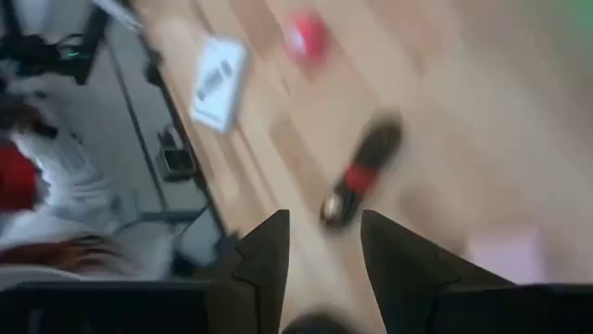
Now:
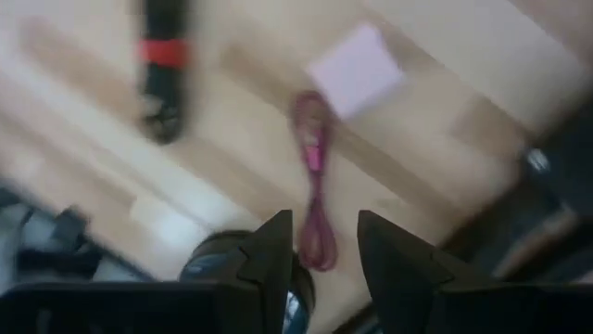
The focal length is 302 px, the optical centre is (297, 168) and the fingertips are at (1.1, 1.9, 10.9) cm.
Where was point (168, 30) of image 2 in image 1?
[371, 163]
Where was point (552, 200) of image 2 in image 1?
out of view
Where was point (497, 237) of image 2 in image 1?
out of view
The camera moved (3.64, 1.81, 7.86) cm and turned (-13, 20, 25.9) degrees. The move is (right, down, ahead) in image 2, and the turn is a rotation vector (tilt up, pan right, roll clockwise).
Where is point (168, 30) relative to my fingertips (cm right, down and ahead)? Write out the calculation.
In image 1: (371, 163)
Lens distortion: small
With the camera's turn undone = (371, 163) rotated by (13, -20, -25.9) degrees = (242, 87)
Shift in x = 242 - 168 = 74 px
Pixels from centre = 242 - 297 = -55 px
Depth = (focal length * move right - pixels from centre * move ahead) / shift = (302 * 3.64 - (-55) * 7.86) / 74 = (1099.28 - (-432.3)) / 74 = 1531.58 / 74 = 20.7 cm
Right of the camera ~ -9.0 cm
Down from the camera ~ -9.6 cm
From the fingertips = (right, down, depth) - fingertips = (-9.0, -9.6, 20.7) - (1.1, 1.9, 10.9) = (-10.1, -11.5, 9.8) cm
Between the fingers? no
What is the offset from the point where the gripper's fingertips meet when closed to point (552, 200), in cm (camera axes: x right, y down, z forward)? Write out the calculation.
In image 1: out of view, so can't triangulate
Depth ~ 18.2 cm
Right of the camera ~ 15.6 cm
Down from the camera ~ 2.0 cm
From the fingertips = (right, down, depth) - fingertips = (15.6, 2.0, 18.2) - (1.1, 1.9, 10.9) = (14.5, 0.1, 7.3) cm
Between the fingers? no
